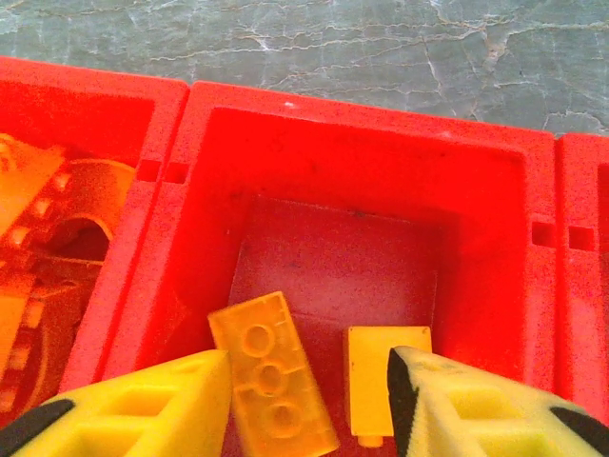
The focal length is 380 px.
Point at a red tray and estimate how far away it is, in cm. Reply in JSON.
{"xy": [385, 218], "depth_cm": 18.8}
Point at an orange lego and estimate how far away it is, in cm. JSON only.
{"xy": [282, 416], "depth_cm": 13.9}
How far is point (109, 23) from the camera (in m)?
0.235
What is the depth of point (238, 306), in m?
0.151
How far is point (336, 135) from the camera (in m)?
0.124
